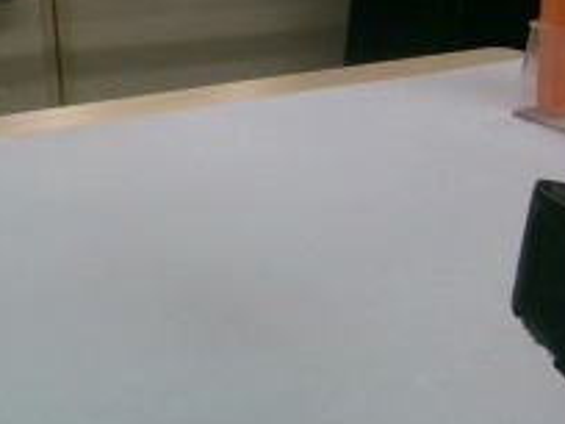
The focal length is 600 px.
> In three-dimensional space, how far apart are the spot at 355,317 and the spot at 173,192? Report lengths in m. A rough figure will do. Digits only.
0.13
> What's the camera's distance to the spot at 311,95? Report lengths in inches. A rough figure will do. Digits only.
20
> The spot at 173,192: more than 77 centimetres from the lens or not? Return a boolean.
False
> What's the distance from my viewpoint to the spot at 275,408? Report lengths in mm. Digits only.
218
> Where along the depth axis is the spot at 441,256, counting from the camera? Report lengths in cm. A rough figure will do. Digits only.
32
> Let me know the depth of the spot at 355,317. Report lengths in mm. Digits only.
267
